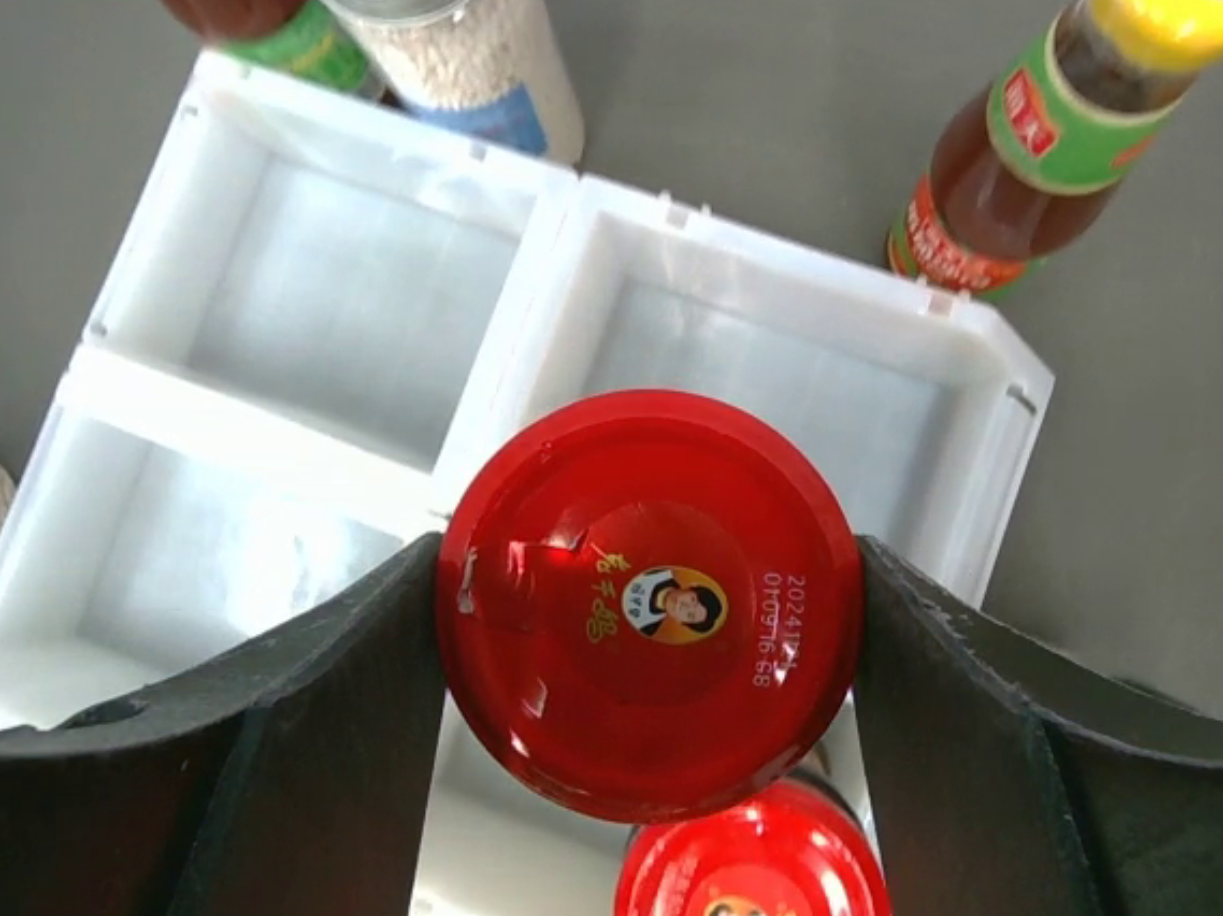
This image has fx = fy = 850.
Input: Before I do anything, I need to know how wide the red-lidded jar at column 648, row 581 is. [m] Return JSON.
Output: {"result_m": 0.064}
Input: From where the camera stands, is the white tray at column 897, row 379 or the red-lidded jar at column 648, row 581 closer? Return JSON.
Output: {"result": "red-lidded jar"}
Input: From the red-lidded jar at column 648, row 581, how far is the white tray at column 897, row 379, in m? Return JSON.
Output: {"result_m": 0.238}
